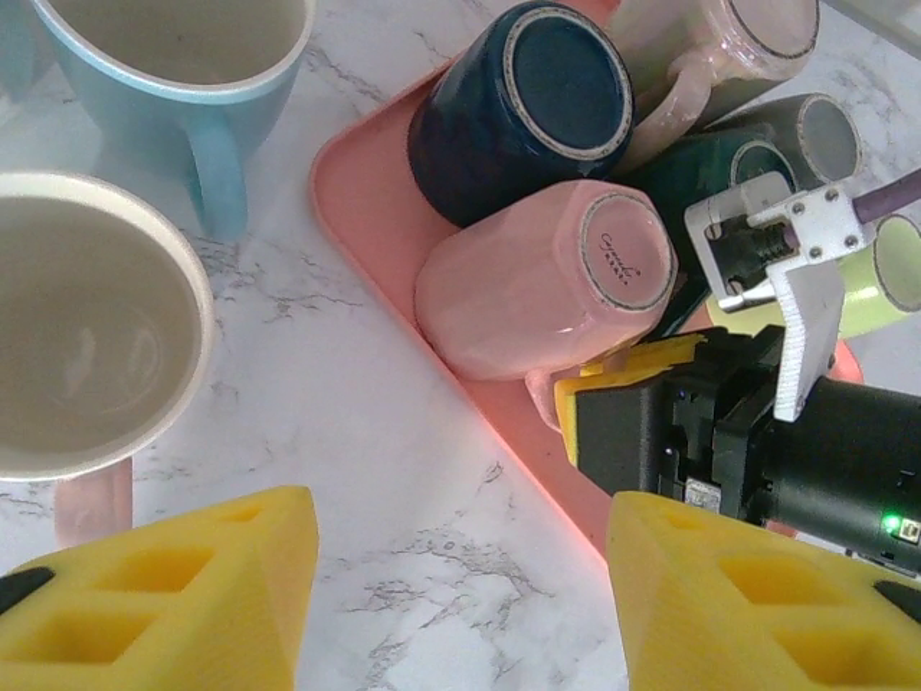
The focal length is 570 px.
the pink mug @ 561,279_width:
8.0 cm.
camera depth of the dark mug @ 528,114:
23.5 cm.
